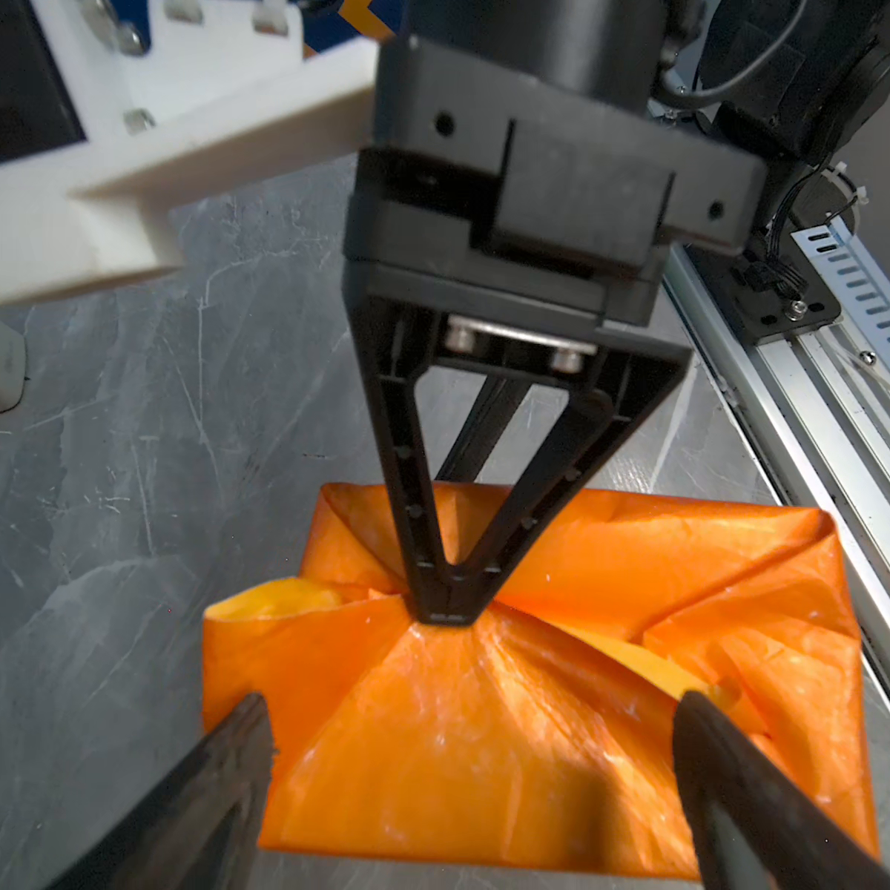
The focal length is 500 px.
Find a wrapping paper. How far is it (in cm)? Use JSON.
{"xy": [480, 743], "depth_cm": 11.3}
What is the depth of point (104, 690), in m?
0.230
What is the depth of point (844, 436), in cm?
29.0
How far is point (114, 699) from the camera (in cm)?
22.8
